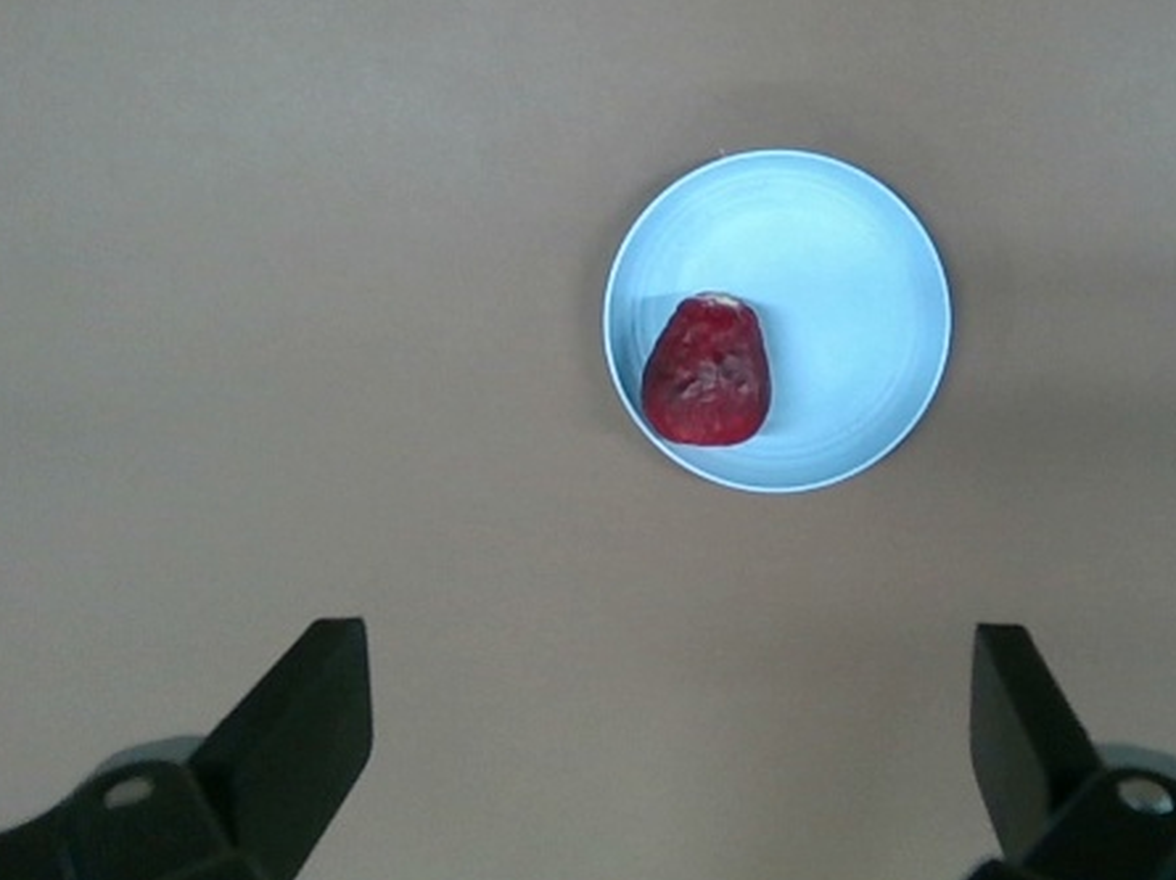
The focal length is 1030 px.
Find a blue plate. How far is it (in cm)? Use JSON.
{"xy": [799, 233], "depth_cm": 59.8}
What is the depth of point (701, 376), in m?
0.54
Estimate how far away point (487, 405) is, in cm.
62.0
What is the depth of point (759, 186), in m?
0.59
